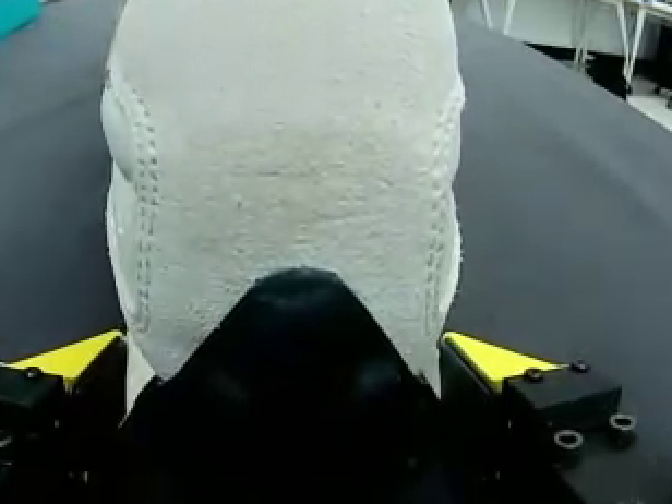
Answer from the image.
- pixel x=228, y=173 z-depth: 6.8 cm
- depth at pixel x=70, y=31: 45.2 cm
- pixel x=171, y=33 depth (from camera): 6.1 cm
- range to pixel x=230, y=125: 6.6 cm
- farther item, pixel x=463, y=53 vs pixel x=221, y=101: pixel x=463, y=53
